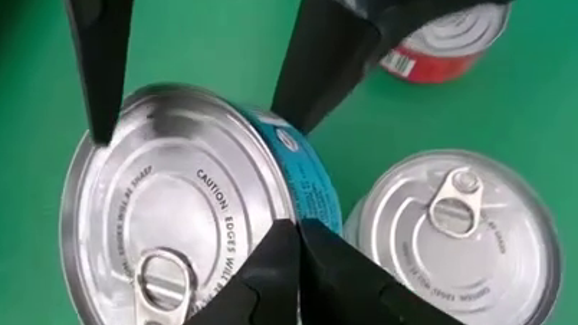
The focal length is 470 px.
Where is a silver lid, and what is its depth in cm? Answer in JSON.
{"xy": [455, 229], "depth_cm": 20.1}
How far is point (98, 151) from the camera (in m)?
0.143
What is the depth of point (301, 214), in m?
0.111
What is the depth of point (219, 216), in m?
0.123
